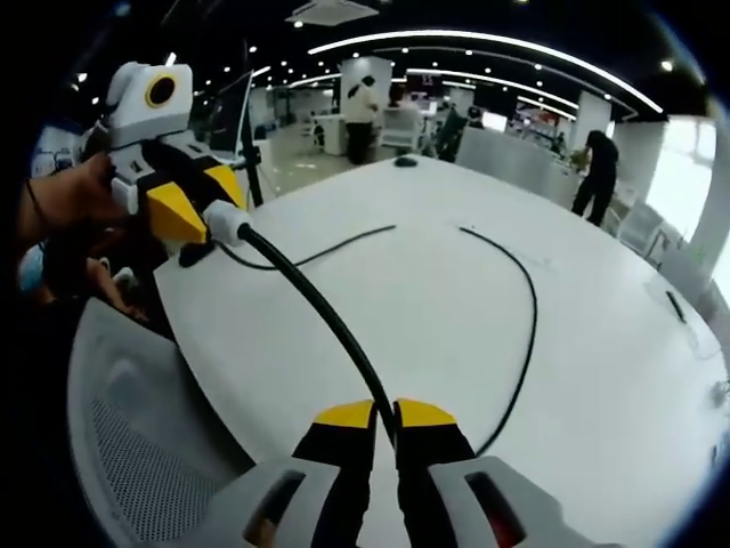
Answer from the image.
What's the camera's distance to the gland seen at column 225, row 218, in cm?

About 10.1 cm.

